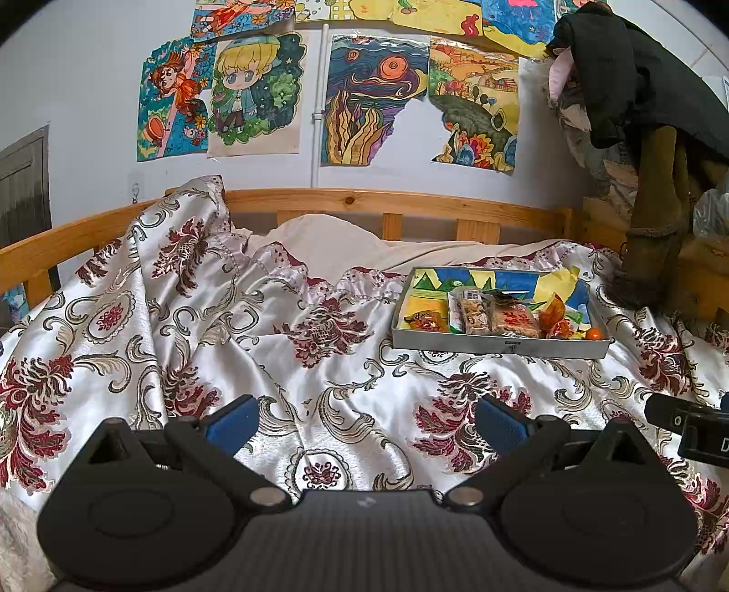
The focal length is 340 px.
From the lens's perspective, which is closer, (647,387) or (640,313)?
(647,387)

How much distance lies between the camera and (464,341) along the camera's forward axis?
19.36 inches

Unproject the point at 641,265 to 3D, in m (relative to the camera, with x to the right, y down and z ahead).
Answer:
(0.488, -0.091, 0.450)

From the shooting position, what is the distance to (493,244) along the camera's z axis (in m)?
0.839

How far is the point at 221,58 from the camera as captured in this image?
0.658 meters

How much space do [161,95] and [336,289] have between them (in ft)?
2.610

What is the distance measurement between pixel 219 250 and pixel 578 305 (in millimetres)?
708

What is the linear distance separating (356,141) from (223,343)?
0.641 metres

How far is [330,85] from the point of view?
719 mm

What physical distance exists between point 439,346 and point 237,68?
2.831 feet

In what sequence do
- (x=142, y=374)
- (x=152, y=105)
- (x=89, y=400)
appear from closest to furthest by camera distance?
(x=89, y=400) → (x=142, y=374) → (x=152, y=105)

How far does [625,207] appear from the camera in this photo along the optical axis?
571 millimetres

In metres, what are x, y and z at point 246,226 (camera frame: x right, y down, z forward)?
(-0.308, -0.228, 0.798)

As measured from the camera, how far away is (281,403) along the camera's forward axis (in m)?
0.340

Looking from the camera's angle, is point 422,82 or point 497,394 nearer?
point 497,394

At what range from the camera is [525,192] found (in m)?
0.843

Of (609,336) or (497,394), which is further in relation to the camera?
(609,336)

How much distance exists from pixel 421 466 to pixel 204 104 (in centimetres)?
96.9

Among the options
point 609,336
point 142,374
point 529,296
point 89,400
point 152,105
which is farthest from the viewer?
point 152,105

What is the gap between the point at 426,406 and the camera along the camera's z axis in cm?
37.2

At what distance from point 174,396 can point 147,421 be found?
113 mm

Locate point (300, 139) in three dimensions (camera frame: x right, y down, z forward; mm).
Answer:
(-175, -458, 775)

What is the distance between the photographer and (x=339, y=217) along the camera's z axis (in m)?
0.805
